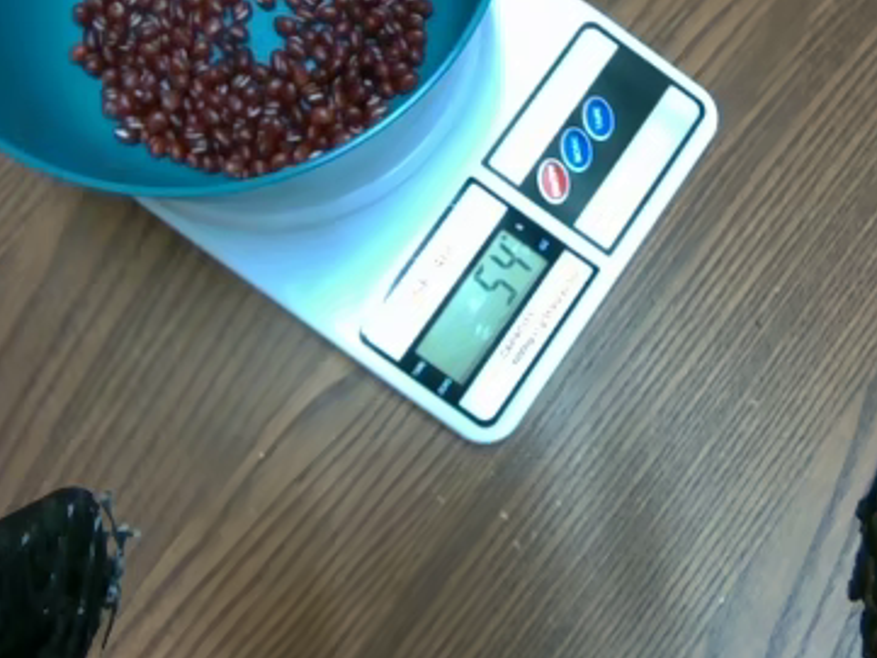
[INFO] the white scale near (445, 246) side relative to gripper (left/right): left
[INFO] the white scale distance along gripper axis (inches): 6.8
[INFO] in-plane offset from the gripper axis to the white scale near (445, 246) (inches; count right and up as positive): [-0.6, -1.7]
